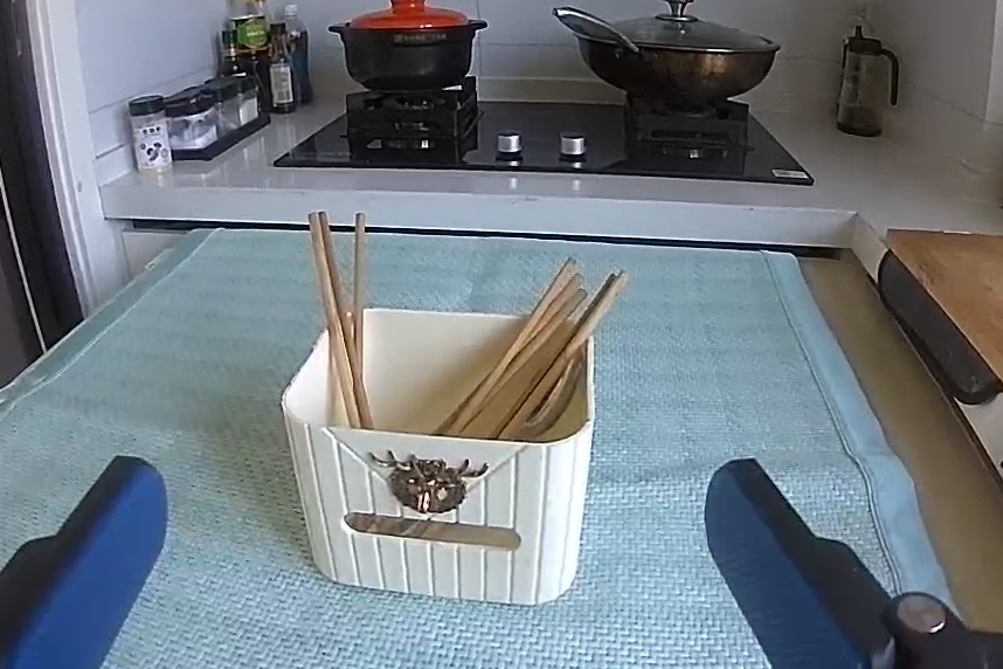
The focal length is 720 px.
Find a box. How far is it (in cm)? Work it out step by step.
Pixel: (505, 542)
Opposite edges: (289, 445), (588, 464)
Span in the image = sqrt((588 - 289)^2 + (464 - 445)^2) = 300 px
True span ≈ 15.4 cm
Depth = focal length * true span / span in the image = 720 * 15.4 / 300 = 37.0 cm
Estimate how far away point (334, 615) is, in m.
0.38
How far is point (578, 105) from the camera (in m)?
1.28
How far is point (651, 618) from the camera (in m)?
0.36
